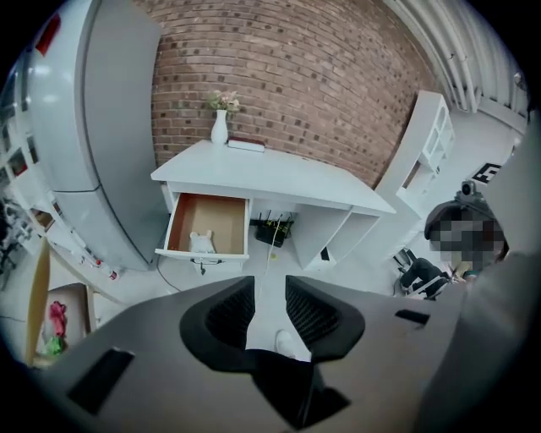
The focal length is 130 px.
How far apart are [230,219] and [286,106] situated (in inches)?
33.34

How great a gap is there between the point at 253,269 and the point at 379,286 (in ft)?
4.549

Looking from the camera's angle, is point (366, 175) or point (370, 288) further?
point (366, 175)

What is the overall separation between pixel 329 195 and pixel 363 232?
0.623 meters

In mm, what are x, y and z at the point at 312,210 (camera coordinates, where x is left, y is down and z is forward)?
(-348, -40, 1022)

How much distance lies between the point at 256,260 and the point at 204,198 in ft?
2.263

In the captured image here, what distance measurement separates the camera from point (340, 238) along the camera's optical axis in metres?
1.079

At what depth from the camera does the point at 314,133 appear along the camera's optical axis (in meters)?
0.884

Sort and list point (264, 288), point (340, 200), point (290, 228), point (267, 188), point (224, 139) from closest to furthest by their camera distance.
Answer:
1. point (267, 188)
2. point (340, 200)
3. point (224, 139)
4. point (264, 288)
5. point (290, 228)

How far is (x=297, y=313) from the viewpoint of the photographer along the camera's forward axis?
0.079m

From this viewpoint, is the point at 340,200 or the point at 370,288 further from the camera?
the point at 370,288

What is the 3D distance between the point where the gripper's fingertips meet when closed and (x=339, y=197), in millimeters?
531

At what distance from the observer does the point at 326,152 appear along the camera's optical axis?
39.62 inches

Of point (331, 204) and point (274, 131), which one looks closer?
point (331, 204)

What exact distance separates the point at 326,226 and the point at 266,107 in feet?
3.008

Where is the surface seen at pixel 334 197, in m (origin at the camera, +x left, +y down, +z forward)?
(-0.274, -0.075, 0.509)

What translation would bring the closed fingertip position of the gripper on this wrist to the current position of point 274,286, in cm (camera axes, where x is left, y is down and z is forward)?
(-2.6, 50.1, 80.9)

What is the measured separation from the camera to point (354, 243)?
93.1 centimetres

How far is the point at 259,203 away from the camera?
1.107 meters

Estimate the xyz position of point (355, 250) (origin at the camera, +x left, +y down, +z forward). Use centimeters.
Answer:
(-107.1, 44.9, 140.3)

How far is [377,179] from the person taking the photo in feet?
4.239

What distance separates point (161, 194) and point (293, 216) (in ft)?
4.105

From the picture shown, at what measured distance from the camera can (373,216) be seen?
776 millimetres

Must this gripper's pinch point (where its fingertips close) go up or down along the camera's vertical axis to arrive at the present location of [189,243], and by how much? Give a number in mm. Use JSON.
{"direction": "down", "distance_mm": 73}

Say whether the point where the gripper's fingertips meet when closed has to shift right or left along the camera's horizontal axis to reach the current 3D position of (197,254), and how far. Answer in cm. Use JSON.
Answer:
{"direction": "left", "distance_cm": 23.9}

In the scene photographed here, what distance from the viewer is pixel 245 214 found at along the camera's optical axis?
52.2cm

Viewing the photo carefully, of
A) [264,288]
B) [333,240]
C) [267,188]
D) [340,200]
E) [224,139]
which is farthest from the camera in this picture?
[333,240]
